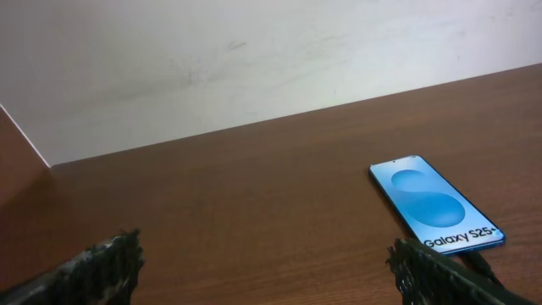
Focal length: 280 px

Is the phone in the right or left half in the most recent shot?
right
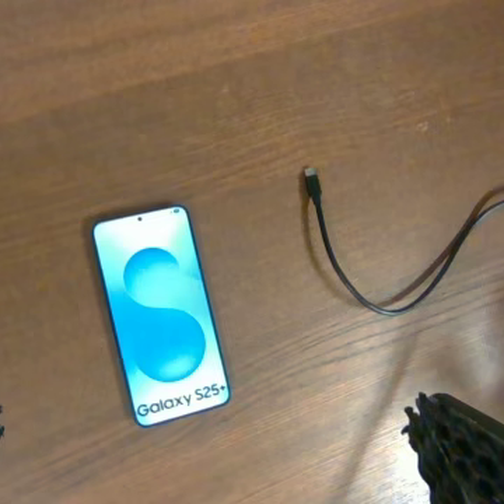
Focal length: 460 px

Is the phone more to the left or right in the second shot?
left
